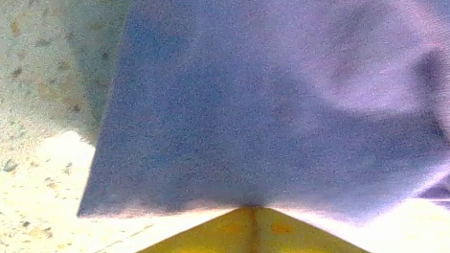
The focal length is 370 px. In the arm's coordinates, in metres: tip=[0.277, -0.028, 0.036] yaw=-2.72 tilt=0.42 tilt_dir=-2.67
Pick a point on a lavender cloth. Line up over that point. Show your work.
Lavender cloth: pixel (327, 57)
Where the gripper would land: (221, 173)
Offset right in the picture ≈ 0.037 m
Offset up in the picture ≈ 0.032 m
Picture right, in the arm's axes = (cos(yaw), sin(yaw)) = (cos(-2.72), sin(-2.72)) = (-0.912, -0.409)
Picture up, in the arm's axes = (-sin(yaw), cos(yaw)) = (0.409, -0.912)
Move = offset right × picture right + offset up × picture up = 0.037 × (-0.912, -0.409) + 0.032 × (0.409, -0.912) = (-0.021, -0.044) m
Target = tip + move = (0.277, -0.028) + (-0.021, -0.044) = (0.256, -0.072) m
Distance to move = √((-0.021)² + (-0.044)²) = 0.049 m
Lined up before moving (within 0.02 m)? 0.049 ≥ 0.02, so no
